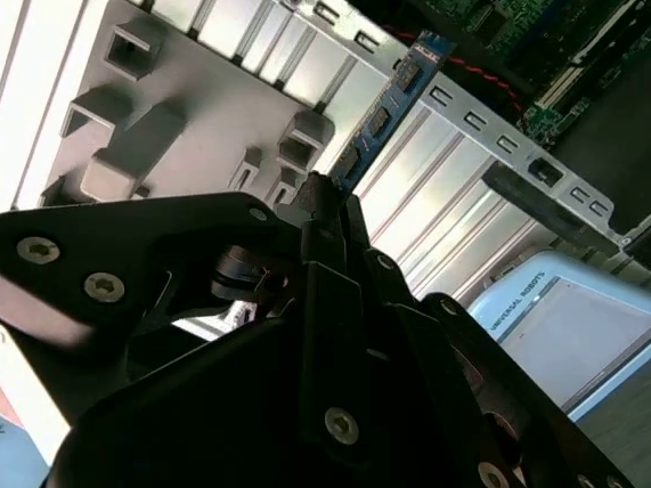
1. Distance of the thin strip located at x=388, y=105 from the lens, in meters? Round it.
0.15 m
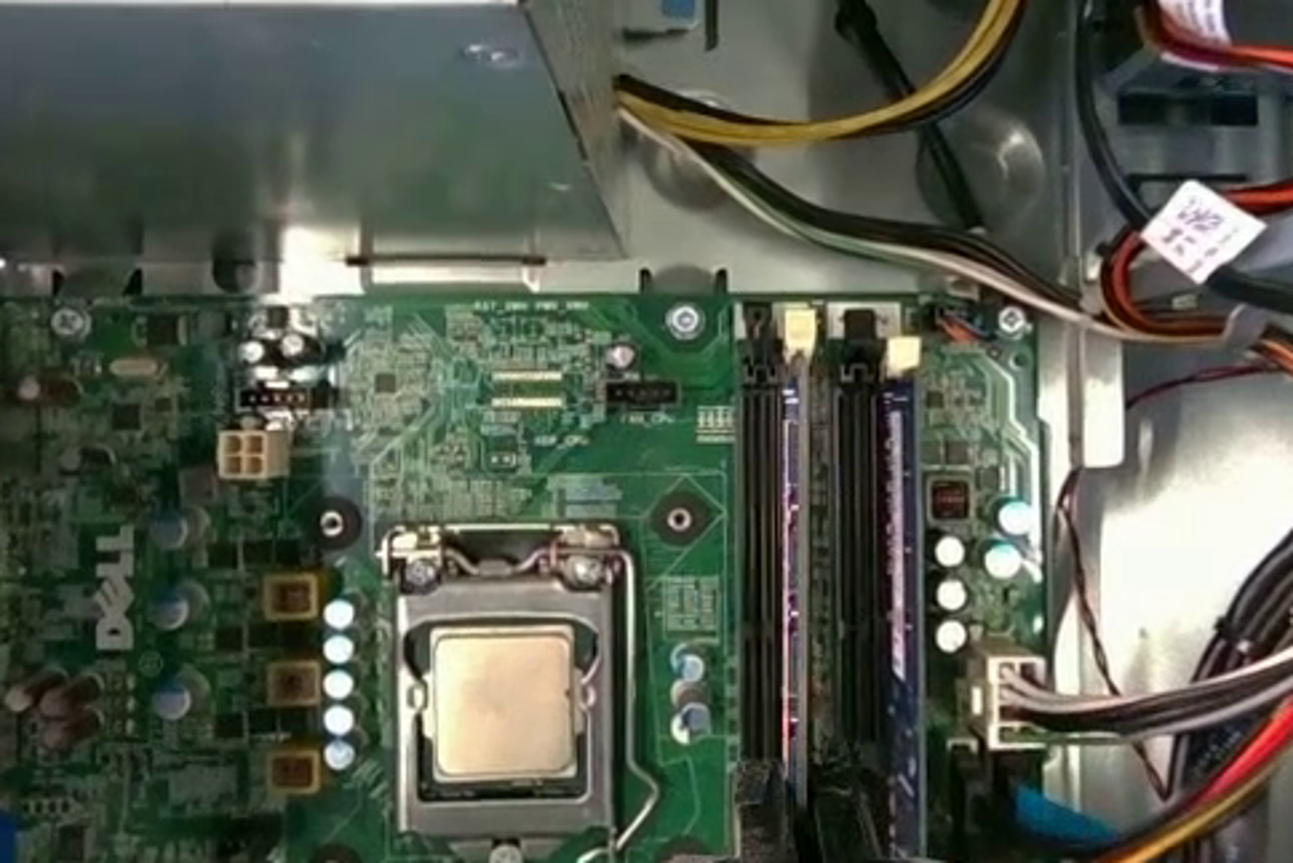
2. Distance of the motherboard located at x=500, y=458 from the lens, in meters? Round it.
0.23 m
